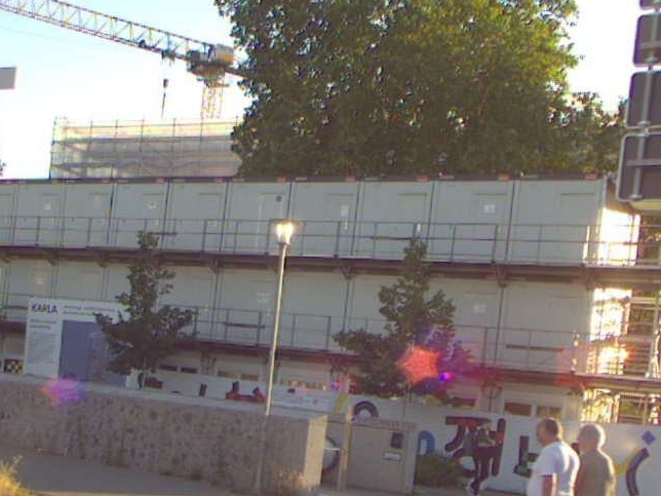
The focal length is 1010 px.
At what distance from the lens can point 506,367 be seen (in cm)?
2996

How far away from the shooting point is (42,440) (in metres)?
20.3

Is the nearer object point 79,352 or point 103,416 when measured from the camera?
point 103,416

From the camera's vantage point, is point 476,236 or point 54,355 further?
point 54,355

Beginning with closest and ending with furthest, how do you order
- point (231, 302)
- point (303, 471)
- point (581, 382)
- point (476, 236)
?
point (303, 471)
point (581, 382)
point (476, 236)
point (231, 302)

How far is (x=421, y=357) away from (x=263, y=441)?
1413 centimetres

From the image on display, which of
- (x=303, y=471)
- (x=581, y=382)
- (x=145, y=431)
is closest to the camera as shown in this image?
(x=303, y=471)

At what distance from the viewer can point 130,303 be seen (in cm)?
3136

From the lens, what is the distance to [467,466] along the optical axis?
28.1 meters

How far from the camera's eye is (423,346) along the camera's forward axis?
27.0m

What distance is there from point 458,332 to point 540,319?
7.83 feet

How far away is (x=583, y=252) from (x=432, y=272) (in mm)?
4364

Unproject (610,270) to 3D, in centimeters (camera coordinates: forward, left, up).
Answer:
(2883, -748, -69)

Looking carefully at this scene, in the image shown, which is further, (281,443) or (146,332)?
(146,332)

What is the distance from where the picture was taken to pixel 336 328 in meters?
32.5

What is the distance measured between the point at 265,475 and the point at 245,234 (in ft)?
56.9

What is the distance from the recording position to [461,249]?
3121 centimetres

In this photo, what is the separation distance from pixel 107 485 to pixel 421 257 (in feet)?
43.8

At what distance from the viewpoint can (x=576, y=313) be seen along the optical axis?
29498 millimetres

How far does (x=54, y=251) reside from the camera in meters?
36.8

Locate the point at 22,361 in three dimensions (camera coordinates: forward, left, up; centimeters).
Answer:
(3573, 1123, -391)

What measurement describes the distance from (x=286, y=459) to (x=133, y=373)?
54.8 ft

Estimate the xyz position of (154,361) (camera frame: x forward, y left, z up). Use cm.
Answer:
(3097, 546, -338)
